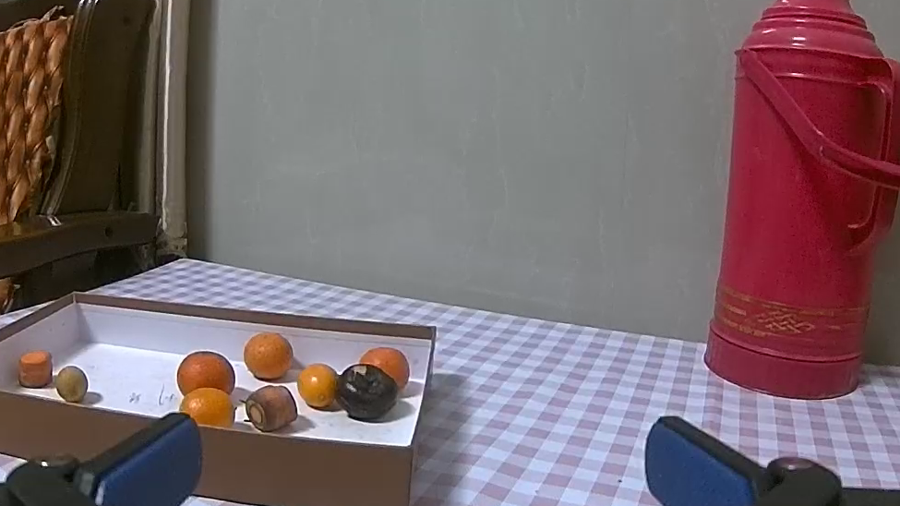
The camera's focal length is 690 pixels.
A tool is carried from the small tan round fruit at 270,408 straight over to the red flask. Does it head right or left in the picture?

right

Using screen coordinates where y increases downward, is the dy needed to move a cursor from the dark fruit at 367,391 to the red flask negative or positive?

negative

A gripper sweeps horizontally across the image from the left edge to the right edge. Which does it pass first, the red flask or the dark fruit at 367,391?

the dark fruit

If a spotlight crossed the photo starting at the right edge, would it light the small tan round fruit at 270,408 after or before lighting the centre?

after

